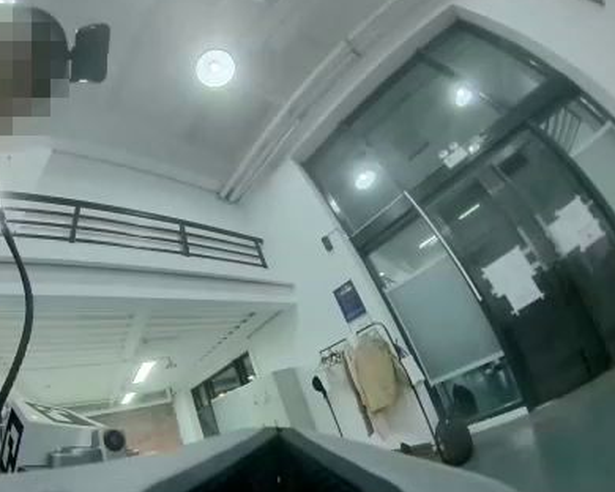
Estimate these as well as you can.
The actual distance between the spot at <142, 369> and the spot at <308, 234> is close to three hundred thirty-eight centimetres.
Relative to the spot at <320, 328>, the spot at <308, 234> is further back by fifty-three centimetres.
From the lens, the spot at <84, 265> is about one hundred fifty-seven centimetres away.
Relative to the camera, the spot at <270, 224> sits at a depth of four hundred sixteen centimetres.
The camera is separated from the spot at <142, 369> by two hundred eighty-five centimetres.
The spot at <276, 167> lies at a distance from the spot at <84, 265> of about three hundred forty-eight centimetres.
